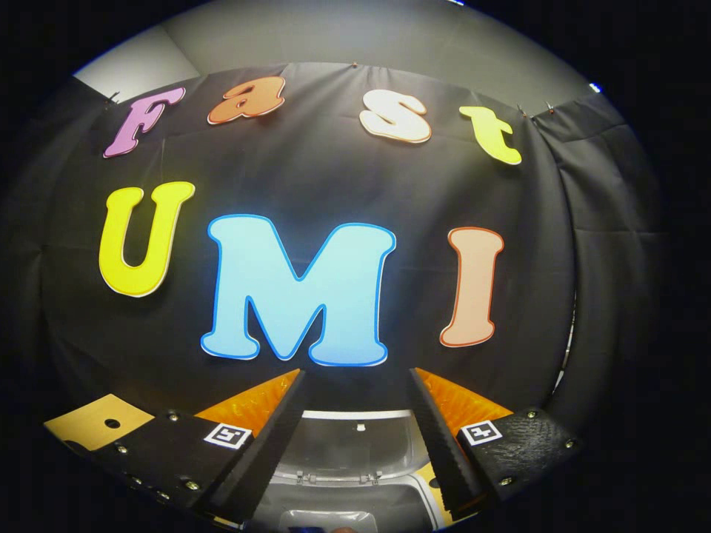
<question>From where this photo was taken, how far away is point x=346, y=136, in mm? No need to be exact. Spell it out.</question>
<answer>Four hundred thirty-seven millimetres.</answer>
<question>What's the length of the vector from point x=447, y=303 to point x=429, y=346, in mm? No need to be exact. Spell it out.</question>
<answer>One hundred four millimetres.</answer>
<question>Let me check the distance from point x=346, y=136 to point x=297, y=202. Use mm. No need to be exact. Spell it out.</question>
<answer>Two hundred five millimetres.</answer>
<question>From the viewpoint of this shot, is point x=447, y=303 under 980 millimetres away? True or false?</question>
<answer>True.</answer>
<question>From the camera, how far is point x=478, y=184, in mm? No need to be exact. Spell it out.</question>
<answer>Four hundred sixty-six millimetres.</answer>
